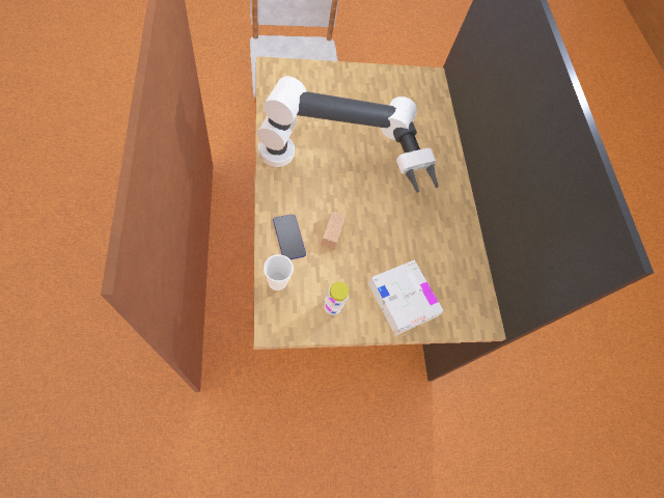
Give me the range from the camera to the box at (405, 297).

around 1.39 m

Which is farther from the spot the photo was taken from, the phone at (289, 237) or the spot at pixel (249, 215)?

the spot at pixel (249, 215)

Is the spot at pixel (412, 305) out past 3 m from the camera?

no

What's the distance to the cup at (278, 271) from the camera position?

around 1.41 m

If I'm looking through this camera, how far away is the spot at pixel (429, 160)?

around 1.49 m

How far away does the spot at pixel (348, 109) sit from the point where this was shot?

around 1.42 m

